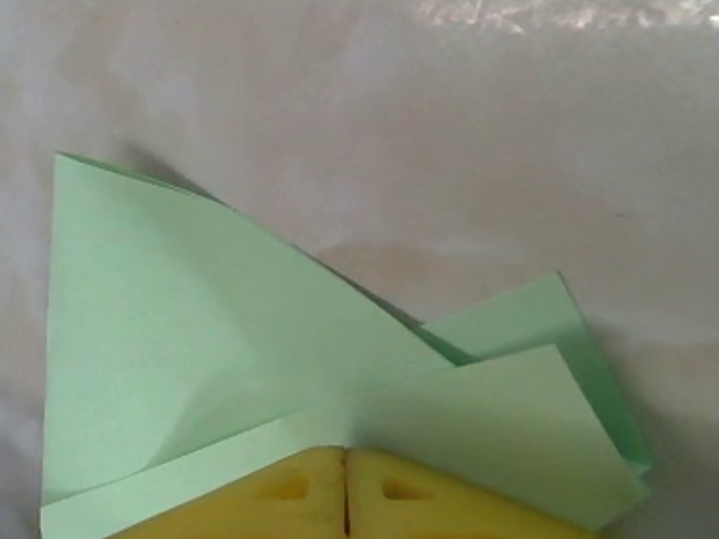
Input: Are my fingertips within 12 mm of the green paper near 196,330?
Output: no
